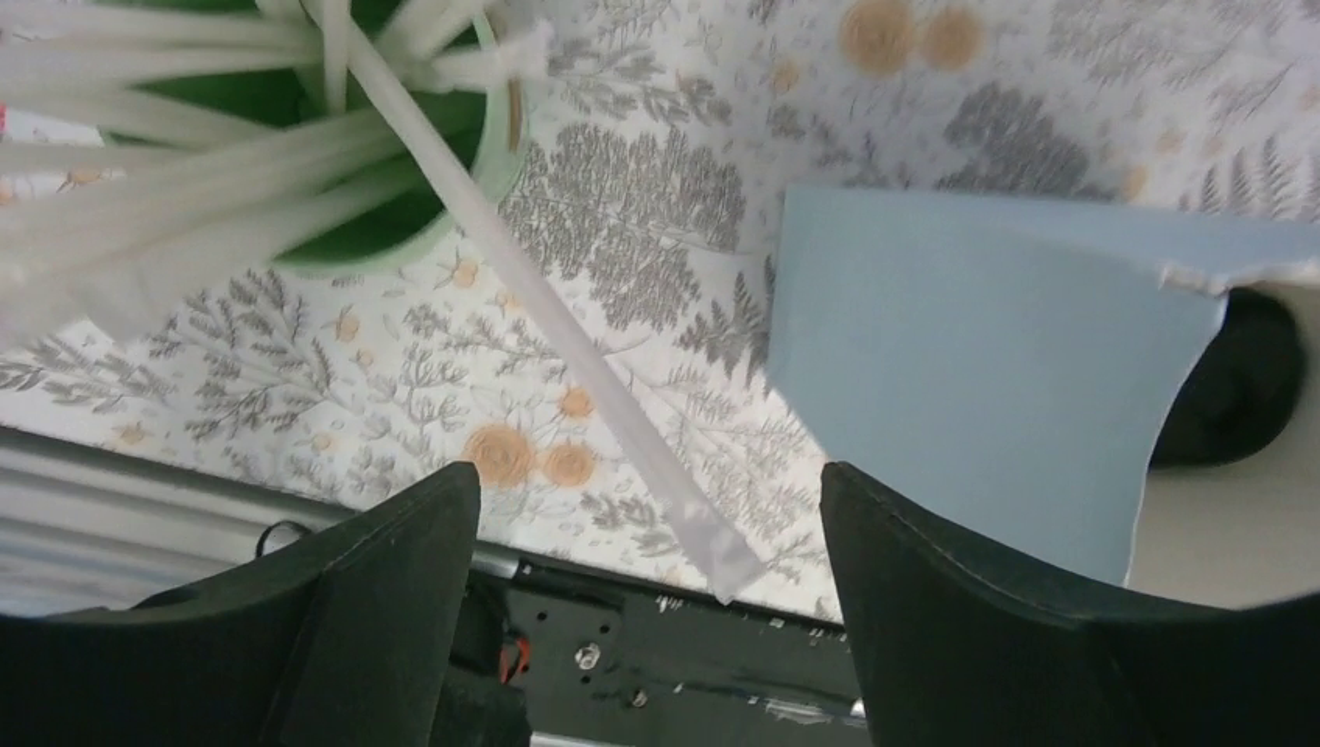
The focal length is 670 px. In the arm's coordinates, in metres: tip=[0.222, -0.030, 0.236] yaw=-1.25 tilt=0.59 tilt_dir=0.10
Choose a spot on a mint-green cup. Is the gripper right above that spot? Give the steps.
Mint-green cup: at (372, 245)
Where the gripper would land: (597, 294)
Gap right in the picture ≈ -0.077 m
Gap up in the picture ≈ 0.040 m
Picture right, in the arm's axes = (cos(yaw), sin(yaw)) = (cos(-1.25), sin(-1.25)) = (0.315, -0.949)
Picture up, in the arm's axes = (-sin(yaw), cos(yaw)) = (0.949, 0.315)
Move = gap right × picture right + gap up × picture up = -0.077 × (0.315, -0.949) + 0.040 × (0.949, 0.315) = (0.014, 0.086) m
Target = tip + move = (0.222, -0.030) + (0.014, 0.086) = (0.236, 0.056) m
Length of the move = √(0.014² + 0.086²) = 0.087 m
Lined up (within 0.02 m)? 0.087 ≥ 0.02, so no
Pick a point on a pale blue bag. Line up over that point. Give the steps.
Pale blue bag: at (997, 326)
Where the gripper would land: (597, 294)
Gap right in the picture ≈ 0.096 m
Gap up in the picture ≈ 0.024 m (measured in the arm's xy plane; from this camera angle, the point appears below the landing spot)
Picture right, in the arm's axes = (cos(yaw), sin(yaw)) = (cos(-1.25), sin(-1.25)) = (0.315, -0.949)
Picture up, in the arm's axes = (-sin(yaw), cos(yaw)) = (0.949, 0.315)
Move = gap right × picture right + gap up × picture up = 0.096 × (0.315, -0.949) + 0.024 × (0.949, 0.315) = (0.053, -0.084) m
Target = tip + move = (0.222, -0.030) + (0.053, -0.084) = (0.275, -0.114) m
Length of the move = √(0.053² + (-0.084)²) = 0.099 m
Lined up before the move (within 0.02 m)? 0.099 ≥ 0.02, so no
